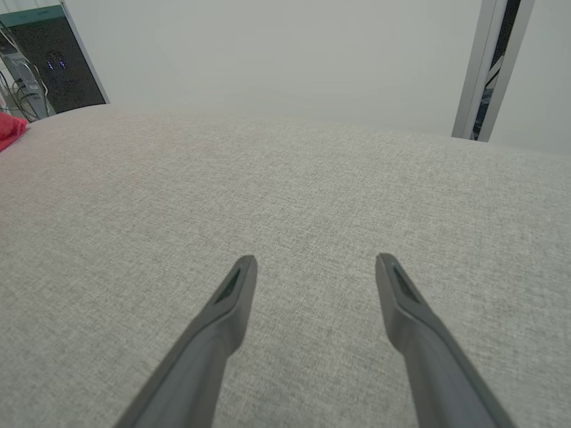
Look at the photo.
Checking: how far is the spot at pixel x=251, y=18 from my camera right now?
23.5 inches
How much distance lies between the spot at pixel x=193, y=355 and the spot at pixel x=403, y=90, point to point?
22.8 inches
From this vantage point, how far off is the spot at pixel x=193, y=355?
2.7 inches
Please report the distance between the lens and the spot at pixel x=371, y=210.
7.0 inches
How far does the camera sit from the spot at pixel x=451, y=267?
5.3 inches
camera to the spot at pixel x=59, y=178 distance pls
10.5 inches
